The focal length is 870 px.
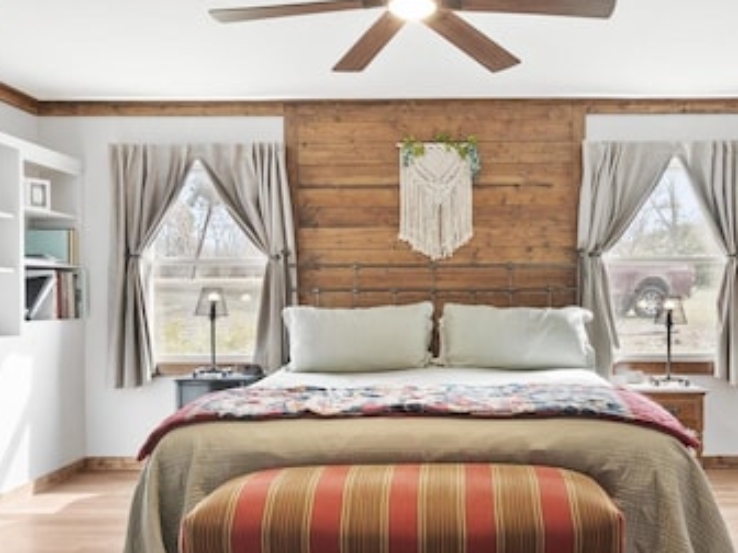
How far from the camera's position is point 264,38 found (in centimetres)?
447

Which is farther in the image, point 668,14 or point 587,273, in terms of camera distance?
point 587,273

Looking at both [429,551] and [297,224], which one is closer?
[429,551]

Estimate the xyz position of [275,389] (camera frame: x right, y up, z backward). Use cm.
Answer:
(-40, -50, -387)

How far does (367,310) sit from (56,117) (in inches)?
99.4

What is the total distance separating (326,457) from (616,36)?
2.58m

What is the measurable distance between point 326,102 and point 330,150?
0.31m

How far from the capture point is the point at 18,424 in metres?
5.16

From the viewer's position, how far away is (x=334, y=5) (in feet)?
10.1

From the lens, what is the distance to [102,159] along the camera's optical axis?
596 cm

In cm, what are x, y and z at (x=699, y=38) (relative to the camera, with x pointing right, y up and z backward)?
(165, 119, -424)

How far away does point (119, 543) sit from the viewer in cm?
419

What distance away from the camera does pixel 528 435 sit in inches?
117

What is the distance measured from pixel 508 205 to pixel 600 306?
2.89ft

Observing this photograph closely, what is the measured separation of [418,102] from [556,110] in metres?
0.90

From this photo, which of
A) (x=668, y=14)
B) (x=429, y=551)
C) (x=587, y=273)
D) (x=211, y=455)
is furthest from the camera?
(x=587, y=273)

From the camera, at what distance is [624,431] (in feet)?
9.62

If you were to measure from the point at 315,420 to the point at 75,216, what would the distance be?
3.36 m

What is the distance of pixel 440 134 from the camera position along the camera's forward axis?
5622 millimetres

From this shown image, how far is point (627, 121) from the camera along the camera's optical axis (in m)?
5.57

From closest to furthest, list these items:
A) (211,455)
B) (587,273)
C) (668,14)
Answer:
(211,455)
(668,14)
(587,273)

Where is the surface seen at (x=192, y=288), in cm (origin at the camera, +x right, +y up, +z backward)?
(-114, -9, -593)

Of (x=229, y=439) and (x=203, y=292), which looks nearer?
(x=229, y=439)
